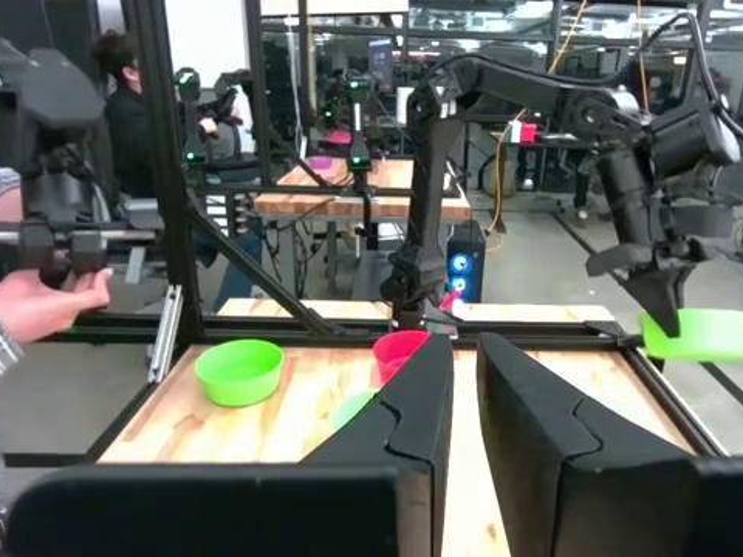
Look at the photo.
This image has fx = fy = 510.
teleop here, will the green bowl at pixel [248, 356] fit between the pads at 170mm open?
Yes.
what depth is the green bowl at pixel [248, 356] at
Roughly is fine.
Looks like 73cm.
